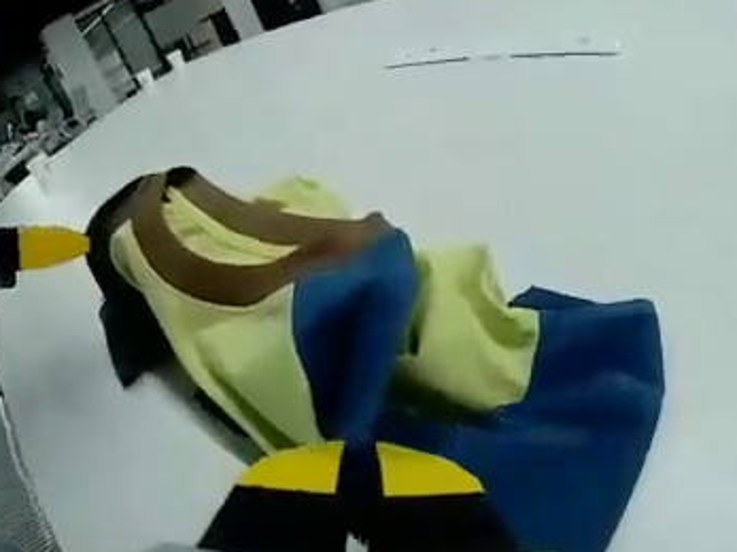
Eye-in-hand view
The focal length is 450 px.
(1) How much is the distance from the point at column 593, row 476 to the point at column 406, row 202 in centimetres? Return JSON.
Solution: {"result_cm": 20.6}
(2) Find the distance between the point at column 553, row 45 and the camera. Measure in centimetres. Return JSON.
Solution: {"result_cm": 41.2}
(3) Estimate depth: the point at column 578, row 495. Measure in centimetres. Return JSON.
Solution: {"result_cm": 12.0}
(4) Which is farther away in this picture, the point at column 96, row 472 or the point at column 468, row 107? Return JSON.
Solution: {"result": "point at column 468, row 107"}
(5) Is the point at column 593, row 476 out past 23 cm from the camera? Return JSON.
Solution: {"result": false}
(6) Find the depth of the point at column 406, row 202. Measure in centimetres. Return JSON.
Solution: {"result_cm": 28.7}
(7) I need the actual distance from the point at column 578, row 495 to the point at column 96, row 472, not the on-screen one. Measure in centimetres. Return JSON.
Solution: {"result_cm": 23.2}
